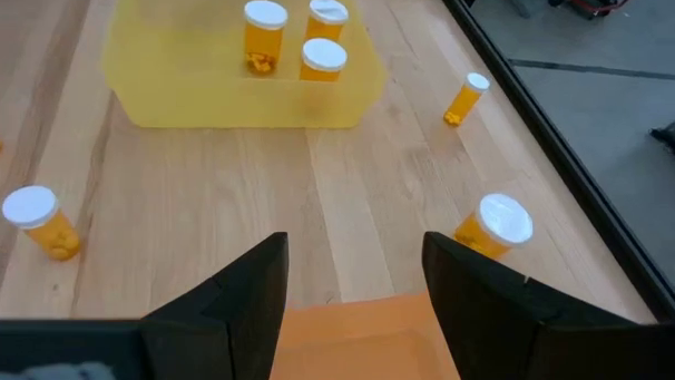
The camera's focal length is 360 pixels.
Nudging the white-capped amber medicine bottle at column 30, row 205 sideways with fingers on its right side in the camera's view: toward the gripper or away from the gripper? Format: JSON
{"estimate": "away from the gripper"}
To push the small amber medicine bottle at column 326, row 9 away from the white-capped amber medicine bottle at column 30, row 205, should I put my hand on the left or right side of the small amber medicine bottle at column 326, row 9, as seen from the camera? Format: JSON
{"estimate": "left"}
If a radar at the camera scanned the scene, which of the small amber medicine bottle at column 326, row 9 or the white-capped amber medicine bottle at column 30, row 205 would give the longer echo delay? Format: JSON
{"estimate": "the small amber medicine bottle"}
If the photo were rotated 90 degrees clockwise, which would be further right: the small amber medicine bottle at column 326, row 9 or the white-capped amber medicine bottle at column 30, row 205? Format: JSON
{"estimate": "the small amber medicine bottle"}
